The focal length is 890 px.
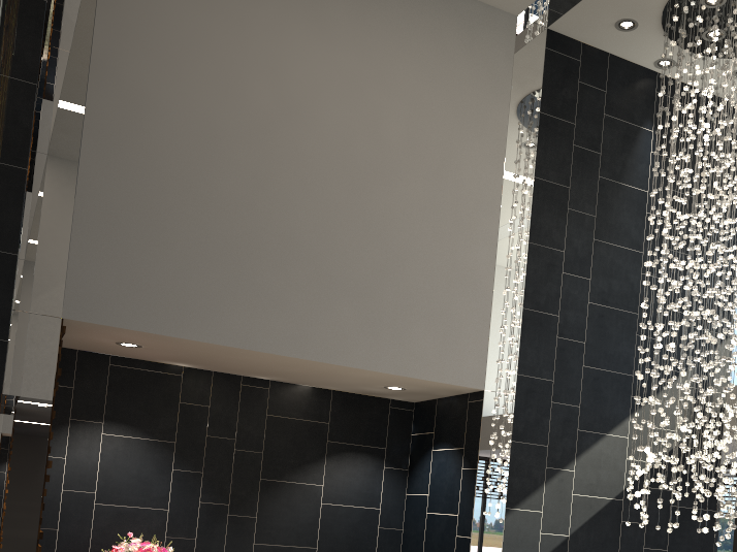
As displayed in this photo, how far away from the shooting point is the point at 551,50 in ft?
26.5

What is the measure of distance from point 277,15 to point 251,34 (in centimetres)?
26

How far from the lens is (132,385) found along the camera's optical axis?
24.2ft

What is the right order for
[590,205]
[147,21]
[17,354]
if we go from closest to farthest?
[17,354] → [147,21] → [590,205]

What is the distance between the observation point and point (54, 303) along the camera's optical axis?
6.04 metres

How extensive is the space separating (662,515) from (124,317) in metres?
4.88

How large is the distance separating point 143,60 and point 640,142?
4.30m

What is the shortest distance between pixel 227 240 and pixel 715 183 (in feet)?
12.3

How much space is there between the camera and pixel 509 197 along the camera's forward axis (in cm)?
763

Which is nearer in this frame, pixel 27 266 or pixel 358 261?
pixel 27 266

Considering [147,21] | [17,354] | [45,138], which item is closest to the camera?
[17,354]

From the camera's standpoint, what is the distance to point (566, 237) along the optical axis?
779cm

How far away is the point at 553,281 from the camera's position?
766 centimetres

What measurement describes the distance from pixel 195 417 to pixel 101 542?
1.27 m

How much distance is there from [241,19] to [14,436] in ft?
11.0

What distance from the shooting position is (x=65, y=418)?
7116 millimetres

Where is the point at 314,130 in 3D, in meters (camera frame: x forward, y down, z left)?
(7.04, -1.04, 0.39)

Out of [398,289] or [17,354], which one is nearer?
[17,354]

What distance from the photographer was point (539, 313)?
753cm

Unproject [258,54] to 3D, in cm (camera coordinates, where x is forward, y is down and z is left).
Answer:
(699, -154, 77)

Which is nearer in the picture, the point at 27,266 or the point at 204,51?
the point at 27,266

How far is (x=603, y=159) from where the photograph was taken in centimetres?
810

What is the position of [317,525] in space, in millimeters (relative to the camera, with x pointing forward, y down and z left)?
(7712, 2192, 469)
